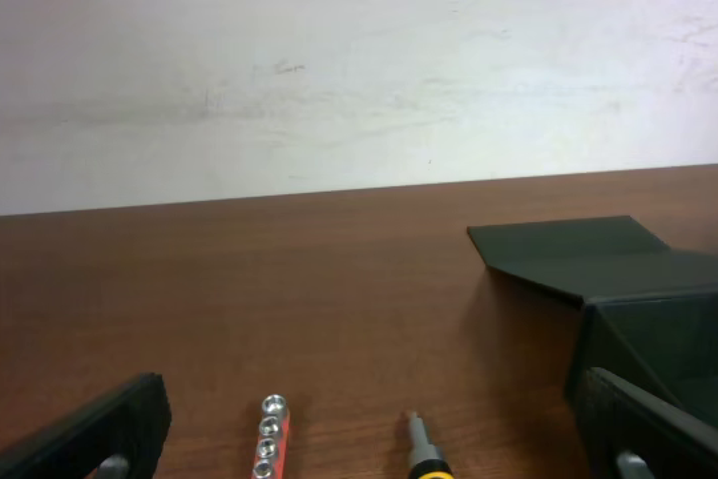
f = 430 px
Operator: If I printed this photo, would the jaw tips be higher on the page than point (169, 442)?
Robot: Yes.
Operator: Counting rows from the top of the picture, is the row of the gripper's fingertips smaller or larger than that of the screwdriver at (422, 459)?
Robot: The row number is smaller for the gripper's fingertips.
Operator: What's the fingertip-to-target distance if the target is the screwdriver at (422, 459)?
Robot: My estimate: 6.8 inches.
